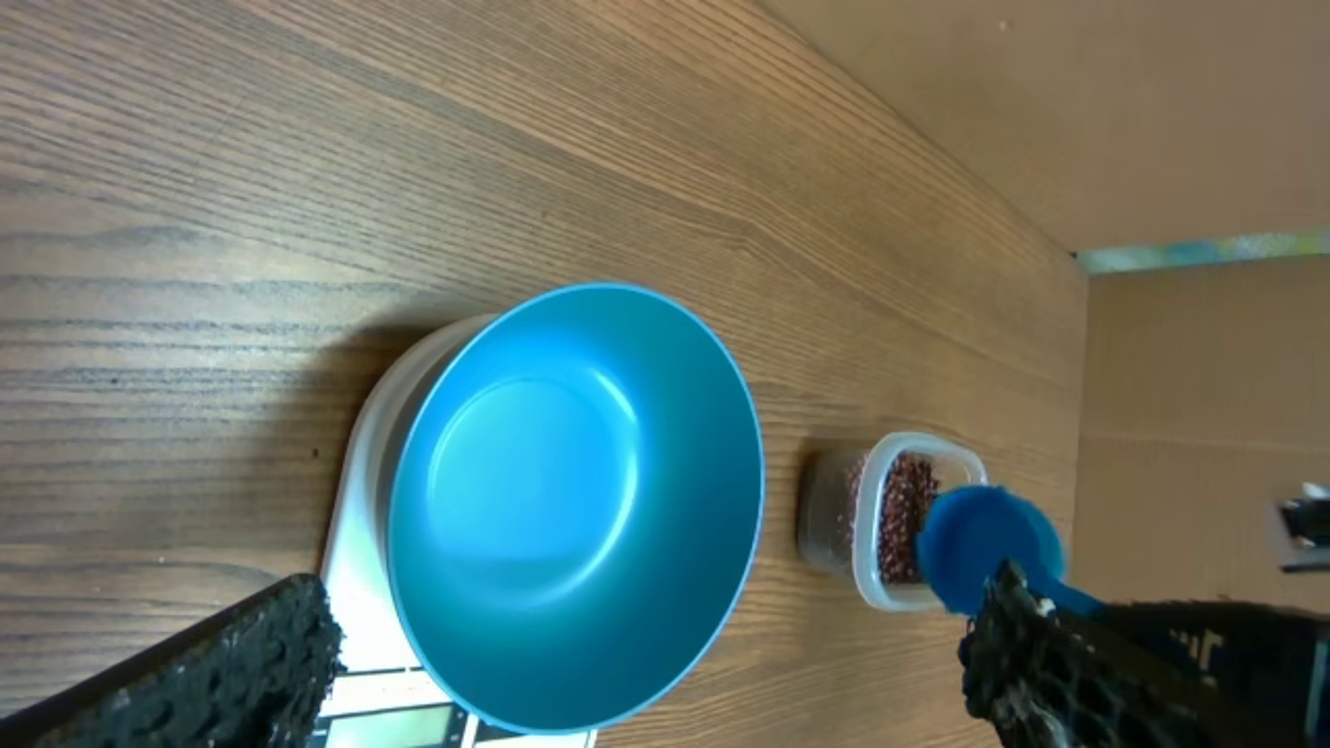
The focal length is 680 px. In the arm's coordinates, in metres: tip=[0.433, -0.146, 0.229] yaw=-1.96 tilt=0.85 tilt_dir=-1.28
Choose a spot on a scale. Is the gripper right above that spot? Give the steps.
Scale: at (389, 709)
Going straight down, the gripper lands at: (278, 468)
Gap right in the picture: about 0.040 m
Gap up in the picture: about -0.101 m
Picture right, in the arm's axes = (cos(yaw), sin(yaw)) = (cos(-1.96), sin(-1.96)) = (-0.379, -0.925)
Picture up, in the arm's axes = (-sin(yaw), cos(yaw)) = (0.925, -0.379)
Move = gap right * picture right + gap up * picture up = 0.040 * (-0.379, -0.925) + (-0.101) * (0.925, -0.379) = (-0.109, 0.001) m
Target = tip + move = (0.433, -0.146) + (-0.109, 0.001) = (0.324, -0.145) m
Distance to move = sqrt((-0.109)^2 + 0.001^2) = 0.109 m
Lined up (within 0.02 m)? 0.109 >= 0.02, so no
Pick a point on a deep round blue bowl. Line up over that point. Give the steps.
Deep round blue bowl: at (574, 510)
Going straight down, the gripper lands at: (278, 468)
Gap right in the picture: about 0.115 m
Gap up in the picture: about -0.021 m
Picture right, in the arm's axes = (cos(yaw), sin(yaw)) = (cos(-1.96), sin(-1.96)) = (-0.379, -0.925)
Picture up, in the arm's axes = (-sin(yaw), cos(yaw)) = (0.925, -0.379)
Move = gap right * picture right + gap up * picture up = 0.115 * (-0.379, -0.925) + (-0.021) * (0.925, -0.379) = (-0.063, -0.098) m
Target = tip + move = (0.433, -0.146) + (-0.063, -0.098) = (0.370, -0.244) m
Distance to move = sqrt((-0.063)^2 + (-0.098)^2) = 0.117 m
Lined up to begin with (within 0.02 m)? 0.117 >= 0.02, so no
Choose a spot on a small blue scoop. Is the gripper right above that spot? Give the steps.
Small blue scoop: at (986, 528)
Going straight down, the gripper lands at: (278, 468)
Gap right in the picture: about 0.399 m
Gap up in the picture: about -0.054 m
Picture right, in the arm's axes = (cos(yaw), sin(yaw)) = (cos(-1.96), sin(-1.96)) = (-0.379, -0.925)
Picture up, in the arm's axes = (-sin(yaw), cos(yaw)) = (0.925, -0.379)
Move = gap right * picture right + gap up * picture up = 0.399 * (-0.379, -0.925) + (-0.054) * (0.925, -0.379) = (-0.201, -0.349) m
Target = tip + move = (0.433, -0.146) + (-0.201, -0.349) = (0.232, -0.495) m
Distance to move = sqrt((-0.201)^2 + (-0.349)^2) = 0.403 m
Lined up (within 0.02 m)? 0.403 >= 0.02, so no
